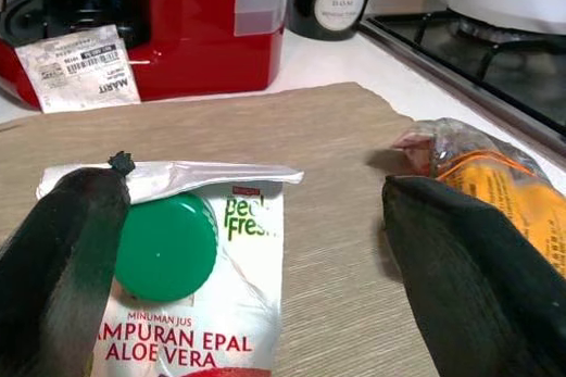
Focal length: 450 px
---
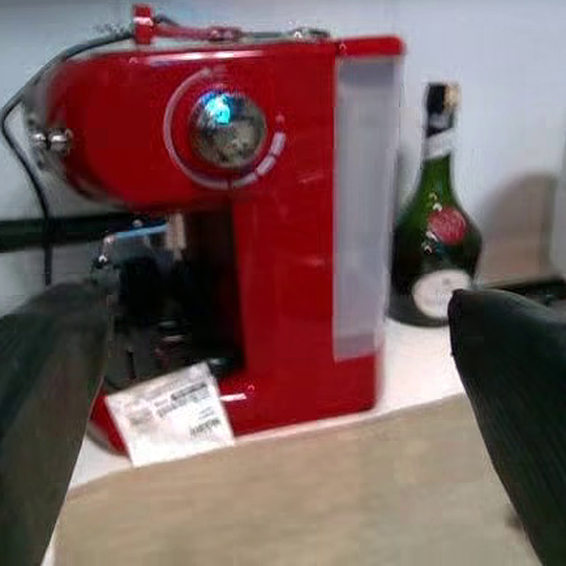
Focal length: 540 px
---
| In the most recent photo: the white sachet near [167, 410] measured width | 7.6cm |
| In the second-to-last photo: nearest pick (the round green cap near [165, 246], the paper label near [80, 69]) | the round green cap |
